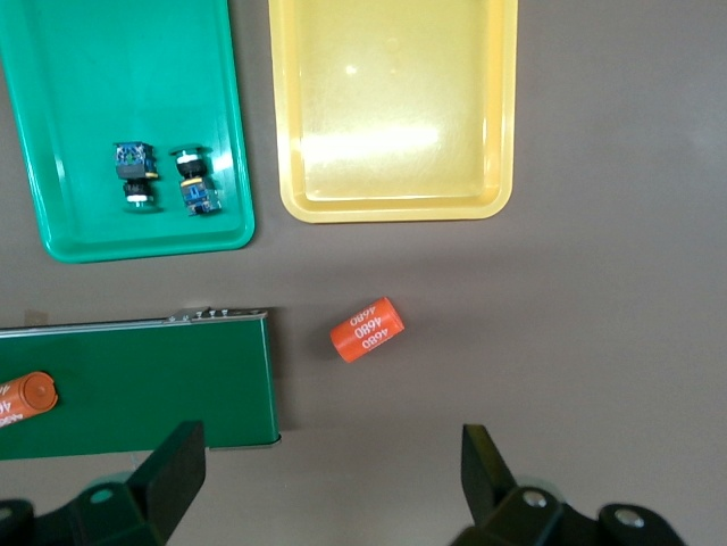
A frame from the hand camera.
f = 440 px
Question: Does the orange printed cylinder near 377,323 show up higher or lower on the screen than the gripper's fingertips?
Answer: Higher

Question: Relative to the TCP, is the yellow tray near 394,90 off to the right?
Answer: Yes

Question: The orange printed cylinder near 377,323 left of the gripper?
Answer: No

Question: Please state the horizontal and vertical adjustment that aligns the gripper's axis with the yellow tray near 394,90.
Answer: Right 1.8 inches; up 9.1 inches

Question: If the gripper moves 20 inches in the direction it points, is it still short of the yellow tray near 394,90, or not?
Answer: No

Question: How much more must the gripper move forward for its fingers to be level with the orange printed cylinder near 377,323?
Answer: Approx. 13.9 inches

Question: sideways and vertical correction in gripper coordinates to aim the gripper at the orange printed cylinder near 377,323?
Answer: Right 1.1 inches; down 1.5 inches

